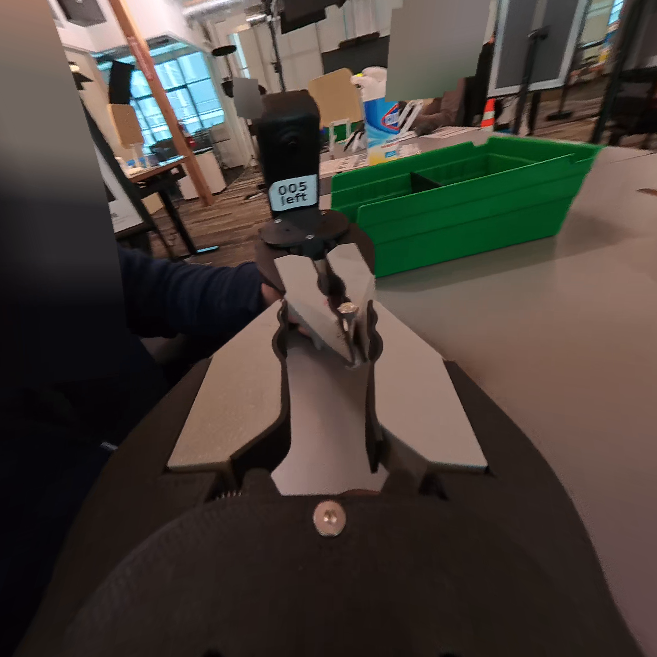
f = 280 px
Tell me the distance from the viewpoint to the point at column 213, row 342. I need it in centimeters. Digits only.
44.9

depth check: the green bin at column 462, row 220 vs the point at column 178, row 243, which is farther
point at column 178, row 243

Does the point at column 75, row 483 appear deeper in the image than the point at column 428, row 650?
Yes

What's the length of the vector from the point at column 545, row 210 to the green bin at column 462, row 220? I need it in centimeters. Digits only.
11.1

Depth comparison between the point at column 649, row 597 and the point at column 545, row 210: which is farther?
point at column 545, row 210

Report the depth value at the point at column 371, row 96. I need it in centimeters. Digits only.
63.8

Checking: how far is the point at column 371, row 96 from the point at column 649, row 597? I need it in centimeters. Digits only.
83.6

